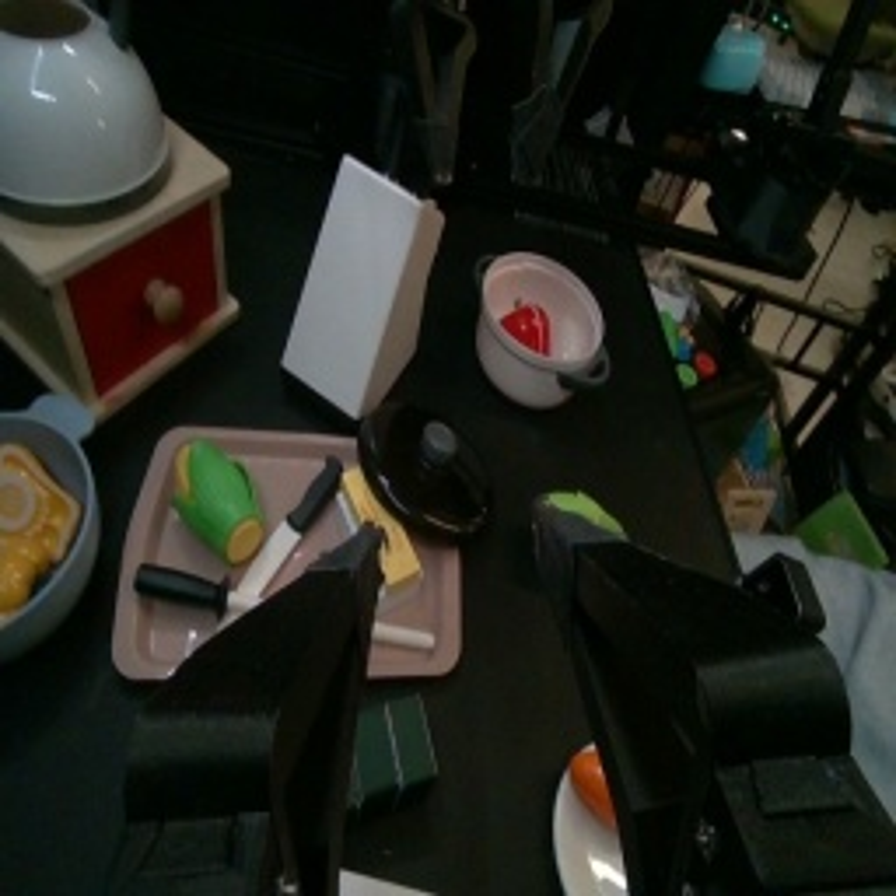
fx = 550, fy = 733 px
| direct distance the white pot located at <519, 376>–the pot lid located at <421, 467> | 5 inches |
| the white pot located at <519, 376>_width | 4 inches |
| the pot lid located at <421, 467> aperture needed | 3 inches |
